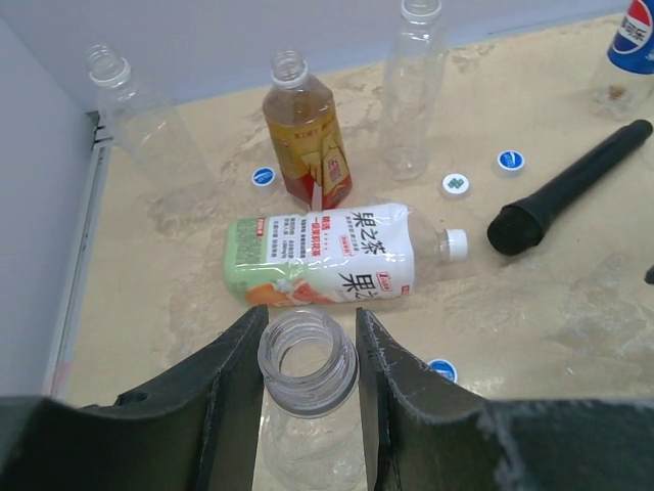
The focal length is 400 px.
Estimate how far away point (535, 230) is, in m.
0.375
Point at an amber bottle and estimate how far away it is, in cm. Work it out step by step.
Pixel: (307, 139)
Endpoints: (271, 140), (338, 121)
Size in pixels = √((338 - 271)² + (140 - 121)²) = 70 px
Actual size ≈ 6.5 cm
Depth = focal length · actual size / size in pixels = 400 · 6.5 / 70 = 37.1 cm
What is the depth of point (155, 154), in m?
0.385
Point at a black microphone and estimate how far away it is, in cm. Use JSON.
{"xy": [567, 188], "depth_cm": 39.9}
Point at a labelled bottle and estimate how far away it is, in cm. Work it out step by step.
Pixel: (327, 256)
Endpoints: (223, 264), (466, 244)
Size in pixels = √((466 - 223)² + (264 - 244)²) = 244 px
Actual size ≈ 22.1 cm
Depth = focal length · actual size / size in pixels = 400 · 22.1 / 244 = 36.2 cm
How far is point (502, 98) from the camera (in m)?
0.516
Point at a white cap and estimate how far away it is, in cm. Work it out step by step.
Pixel: (456, 242)
Endpoints: (456, 229), (456, 260)
Size in pixels = 260 - 229 = 31 px
Actual size ≈ 2.8 cm
Depth = focal length · actual size / size in pixels = 400 · 2.8 / 31 = 36.1 cm
